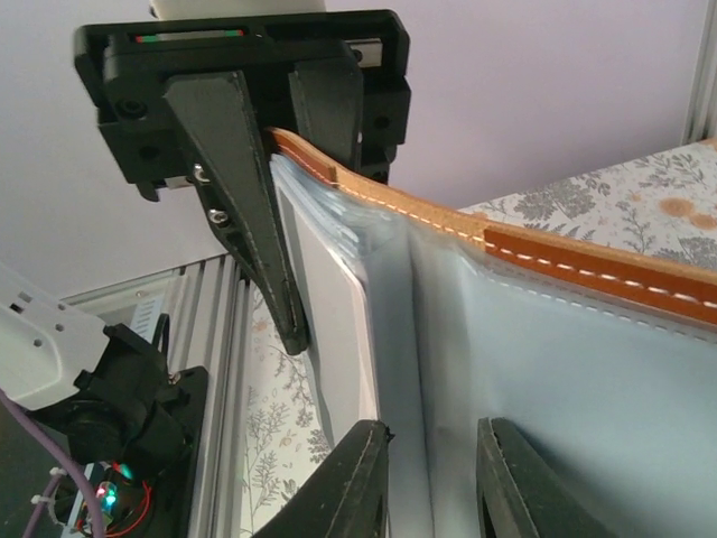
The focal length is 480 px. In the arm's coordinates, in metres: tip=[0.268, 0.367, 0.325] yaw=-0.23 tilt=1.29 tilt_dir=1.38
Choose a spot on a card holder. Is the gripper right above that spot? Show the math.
Card holder: pixel (686, 381)
Going straight down, the gripper lands at: (444, 463)
Error right in the picture ≈ 0.036 m
Error up in the picture ≈ -0.013 m (as if seen from straight overhead; perspective puts the point's pixel above the landing spot)
Picture right, in the arm's axes = (cos(yaw), sin(yaw)) = (cos(-0.23), sin(-0.23)) = (0.974, -0.228)
Picture up, in the arm's axes = (-sin(yaw), cos(yaw)) = (0.228, 0.974)
Move = error right * picture right + error up * picture up = 0.036 * (0.974, -0.228) + (-0.013) * (0.228, 0.974) = (0.032, -0.021) m
Target = tip + move = (0.268, 0.367) + (0.032, -0.021) = (0.300, 0.346) m
Distance to move = sqrt(0.032^2 + (-0.021)^2) = 0.038 m
Lined up (within 0.02 m)? 0.038 >= 0.02, so no
